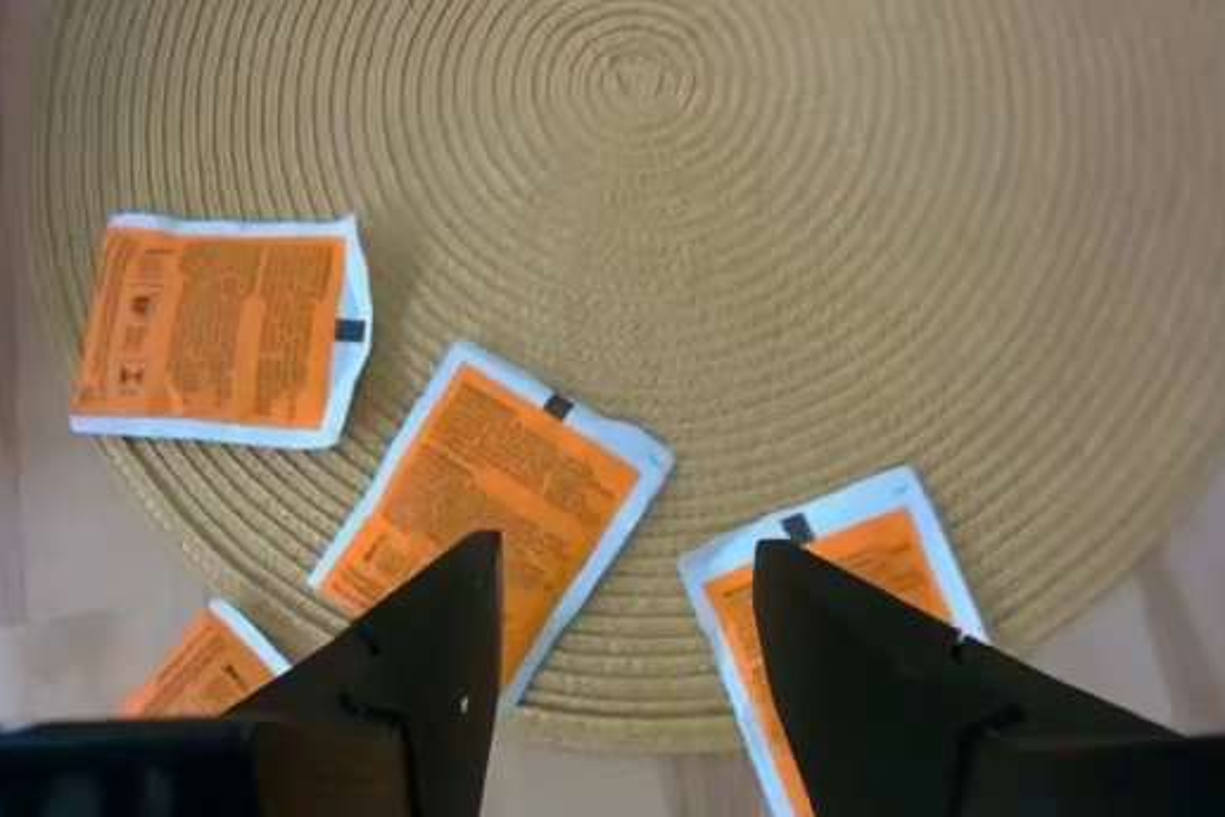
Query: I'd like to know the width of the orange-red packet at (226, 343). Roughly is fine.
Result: 80 mm.
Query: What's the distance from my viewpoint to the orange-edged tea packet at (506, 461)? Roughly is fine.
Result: 204 mm.
